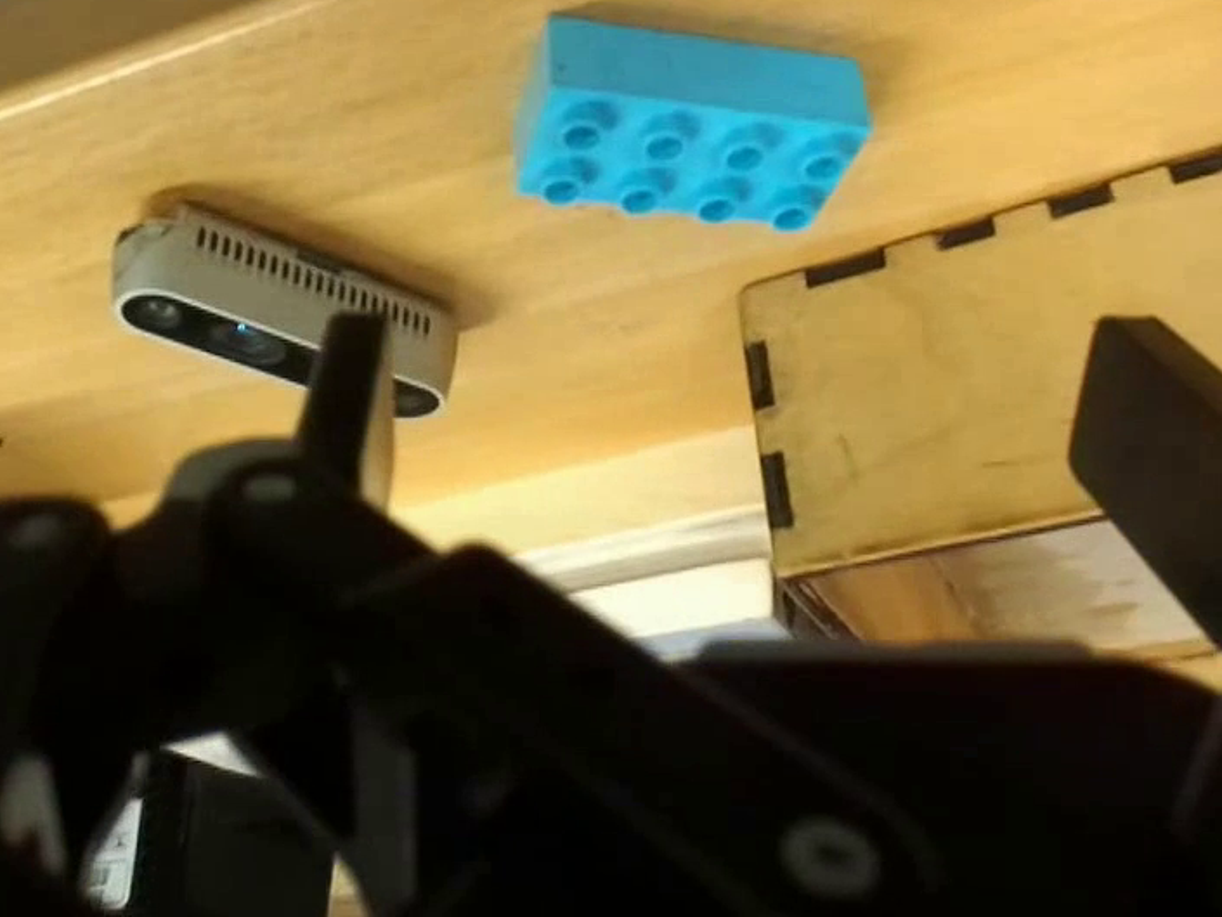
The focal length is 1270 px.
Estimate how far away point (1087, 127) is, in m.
0.276
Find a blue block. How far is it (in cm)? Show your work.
Pixel: (699, 123)
Opposite edges: (680, 215), (706, 37)
Span in pixels = sqrt((706 - 680)**2 + (215 - 37)**2) = 180 px
Physical span ~ 3.6 cm
Distance = focal length * physical span / span in pixels = 1270 * 3.6 / 180 = 25.4 cm
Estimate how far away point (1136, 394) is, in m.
0.148
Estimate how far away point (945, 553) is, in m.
0.263
